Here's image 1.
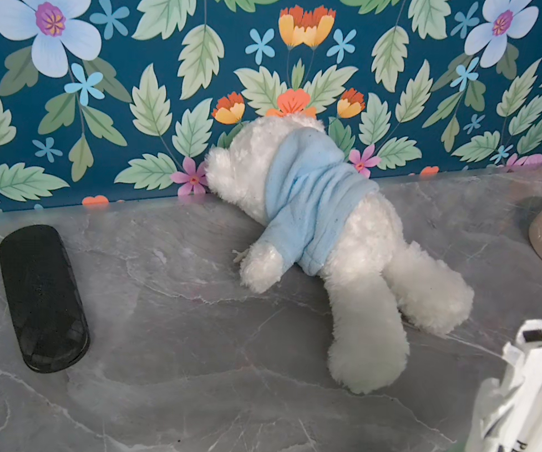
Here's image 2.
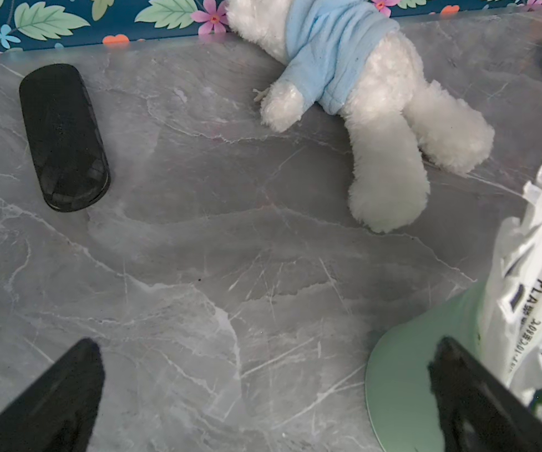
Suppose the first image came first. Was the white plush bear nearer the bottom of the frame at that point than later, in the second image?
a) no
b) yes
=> b
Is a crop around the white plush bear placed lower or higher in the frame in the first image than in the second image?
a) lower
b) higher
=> a
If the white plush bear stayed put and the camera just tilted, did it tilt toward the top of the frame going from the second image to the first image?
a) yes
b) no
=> a
